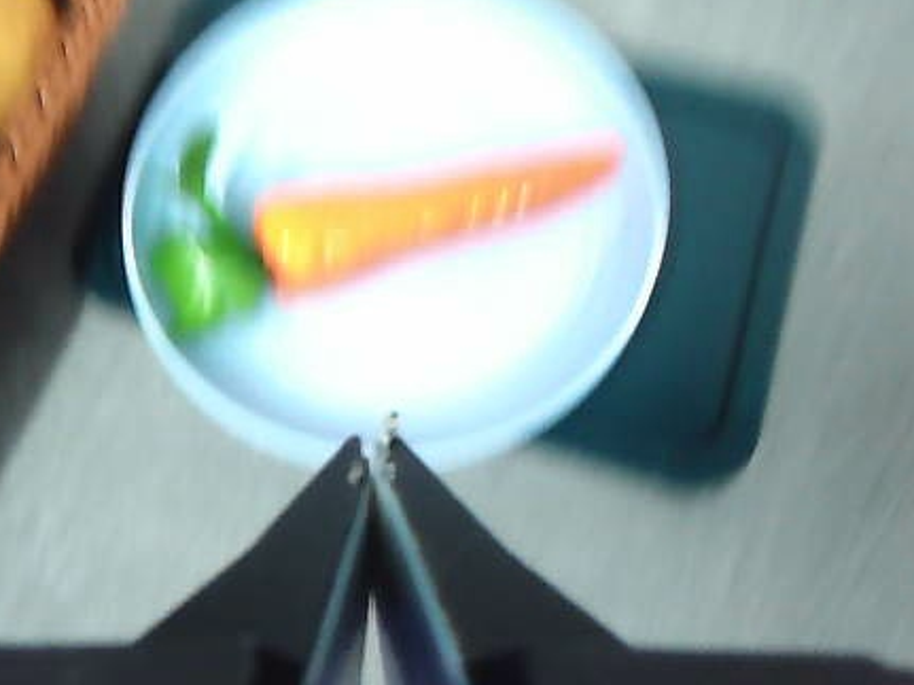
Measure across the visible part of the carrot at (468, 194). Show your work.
Physical size ≈ 13.8 cm
Opposite edges: (260, 247), (620, 157)
Size in the image = sqrt((620 - 260)^2 + (247 - 157)^2) = 371 px
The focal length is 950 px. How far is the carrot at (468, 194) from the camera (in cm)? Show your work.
Distance from the camera = focal length * physical size / size in the image = 950 * 13.8 / 371 = 35.3 cm
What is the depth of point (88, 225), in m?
0.385
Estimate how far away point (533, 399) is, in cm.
32.5
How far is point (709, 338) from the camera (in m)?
0.351
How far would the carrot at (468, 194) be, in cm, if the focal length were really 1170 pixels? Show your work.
Distance from the camera = focal length * physical size / size in the image = 1170 * 13.8 / 371 = 43.5 cm
